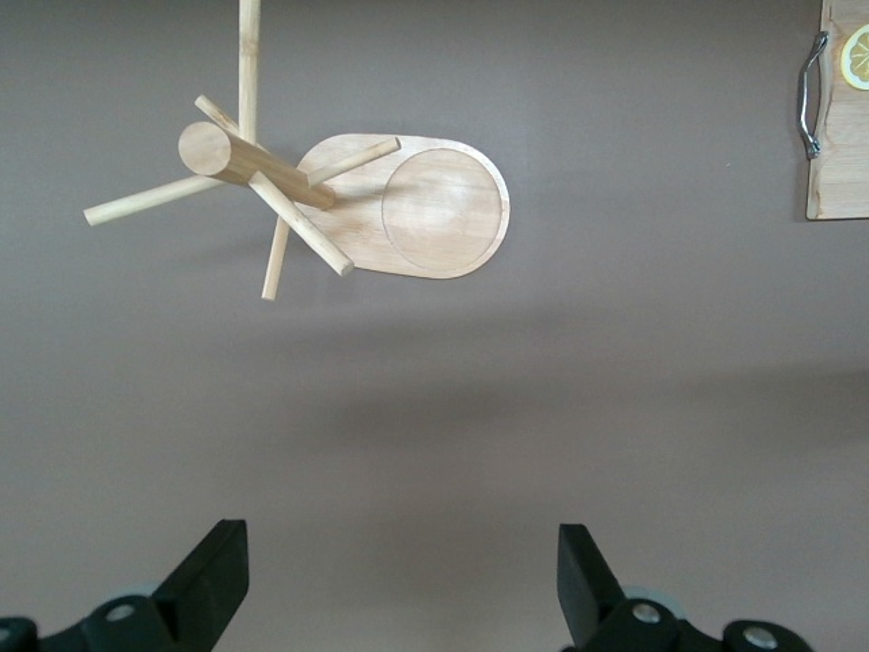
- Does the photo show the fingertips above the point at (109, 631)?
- yes
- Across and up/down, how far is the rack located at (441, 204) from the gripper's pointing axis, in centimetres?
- right: 1.3 cm, then up: 15.7 cm
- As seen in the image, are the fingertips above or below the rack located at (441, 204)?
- below
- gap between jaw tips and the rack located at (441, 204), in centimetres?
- 40.7 cm
